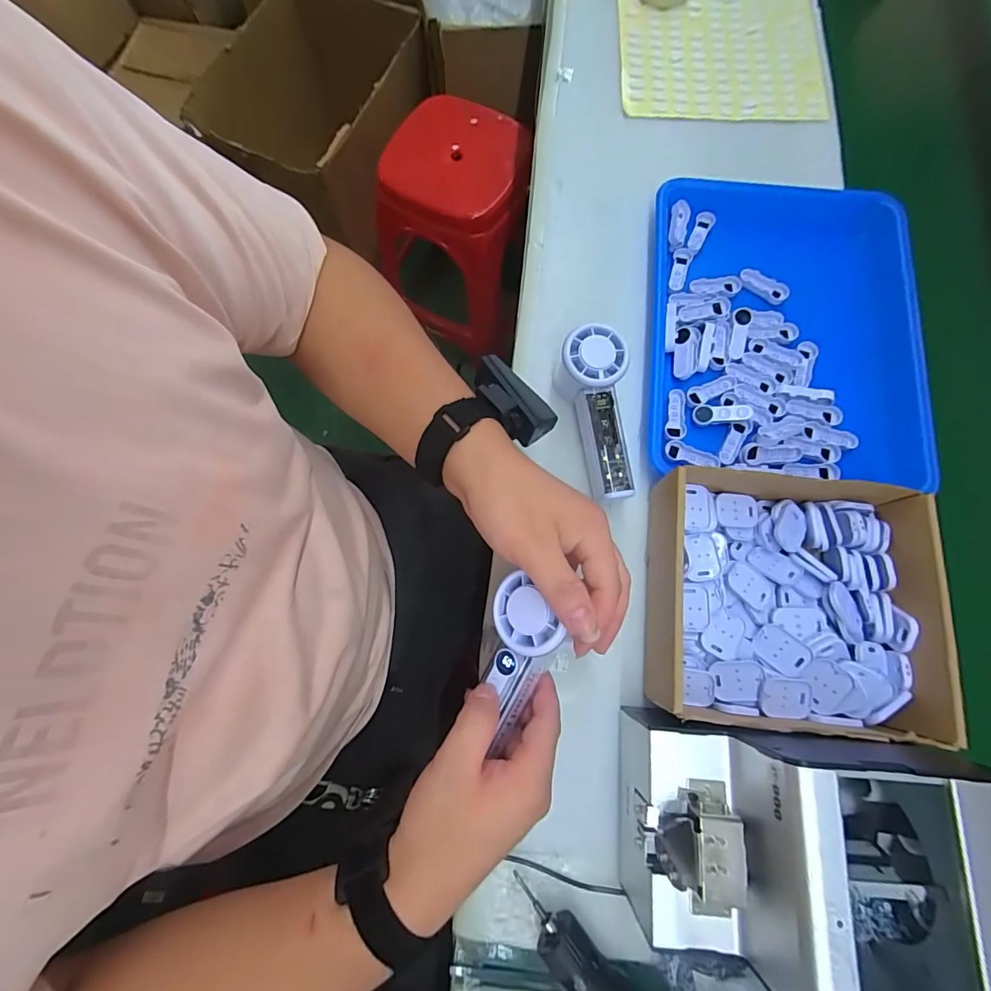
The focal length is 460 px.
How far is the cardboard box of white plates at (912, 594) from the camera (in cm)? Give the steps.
Edges: (645, 608), (951, 608)
Actual span ≈ 24.6 cm
Span in the image = 951 - 645 = 306 px
Distance = focal length · actual span / span in the image = 460 · 24.6 / 306 = 37.0 cm
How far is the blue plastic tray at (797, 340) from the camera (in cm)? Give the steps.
Edges: (791, 186), (791, 476)
Actual span ≈ 29.2 cm
Span in the image = 476 - 186 = 290 px
Distance = focal length · actual span / span in the image = 460 · 29.2 / 290 = 46.3 cm
